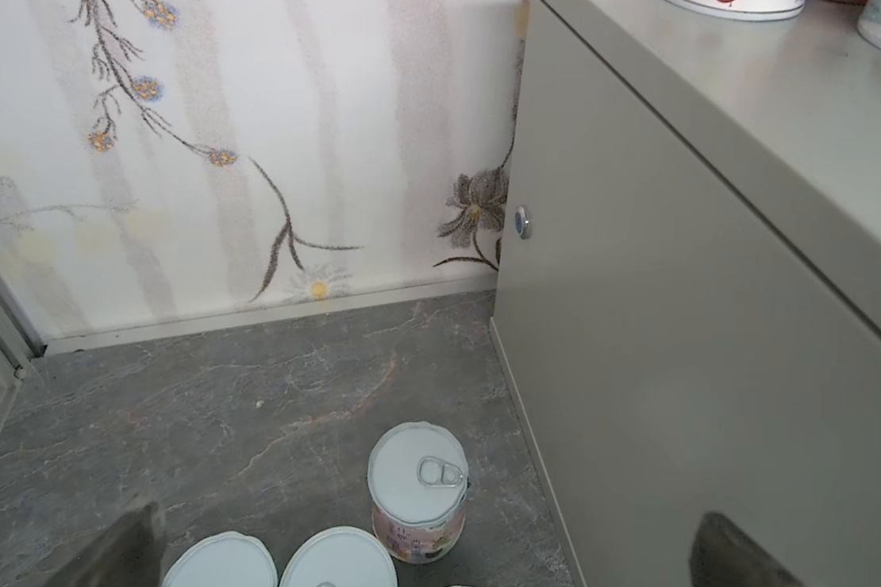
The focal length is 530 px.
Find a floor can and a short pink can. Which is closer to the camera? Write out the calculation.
Floor can: at (340, 572), depth ≈ 34.4 cm
Short pink can: at (419, 466), depth ≈ 39.6 cm
Compare the depths: 34.4 < 39.6
Closer: floor can
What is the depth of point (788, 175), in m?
0.166
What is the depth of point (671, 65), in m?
0.219
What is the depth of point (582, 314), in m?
0.336
